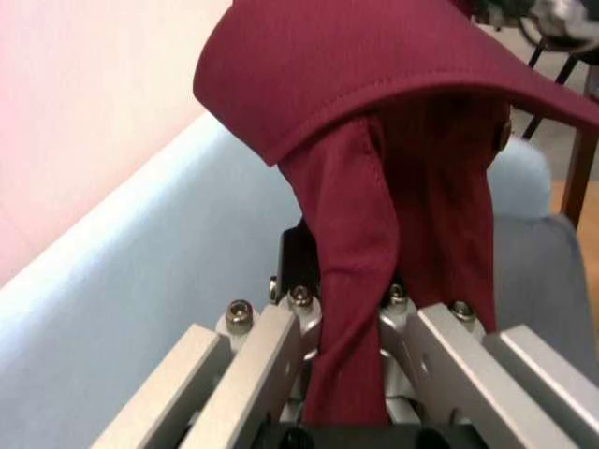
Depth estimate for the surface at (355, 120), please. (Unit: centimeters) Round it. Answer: 10 cm.
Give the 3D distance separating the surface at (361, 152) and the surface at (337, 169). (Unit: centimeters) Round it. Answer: 1 cm.
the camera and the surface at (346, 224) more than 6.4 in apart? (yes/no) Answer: No.
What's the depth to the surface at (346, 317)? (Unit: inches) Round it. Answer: 4 in.
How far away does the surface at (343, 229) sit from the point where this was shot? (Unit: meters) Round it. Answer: 0.11 m.
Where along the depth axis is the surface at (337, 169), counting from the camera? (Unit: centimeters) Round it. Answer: 10 cm.
